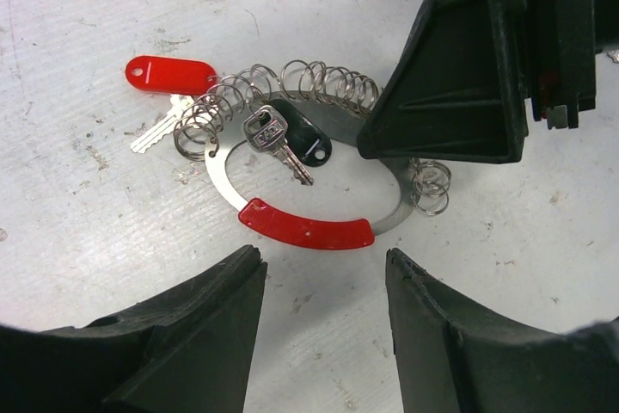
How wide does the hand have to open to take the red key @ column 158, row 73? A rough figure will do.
about 2 cm

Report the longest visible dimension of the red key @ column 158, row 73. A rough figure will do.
about 5 cm

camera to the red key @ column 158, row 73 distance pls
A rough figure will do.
about 21 cm

